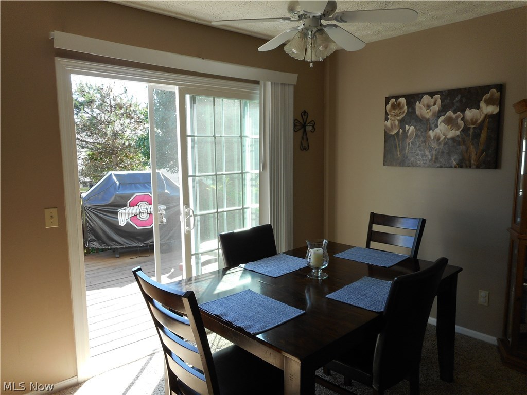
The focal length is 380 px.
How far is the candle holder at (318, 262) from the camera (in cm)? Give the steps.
Edges: (318, 240), (319, 279)
Physical size ≈ 23.7 cm
Size in the image = sqrt((319 - 318)^2 + (279 - 240)^2) = 39 px
Depth = focal length * physical size / size in the image = 380 * 23.7 / 39 = 230.9 cm
